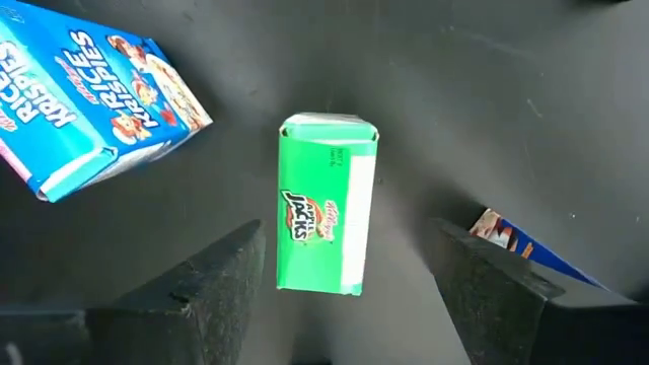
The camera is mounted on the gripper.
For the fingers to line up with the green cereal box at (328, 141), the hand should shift 9 mm to the left.
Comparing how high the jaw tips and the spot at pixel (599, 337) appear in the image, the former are higher.
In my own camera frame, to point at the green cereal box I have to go up.
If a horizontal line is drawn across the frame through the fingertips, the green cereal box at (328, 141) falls above it.
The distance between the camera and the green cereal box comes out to 122 mm.
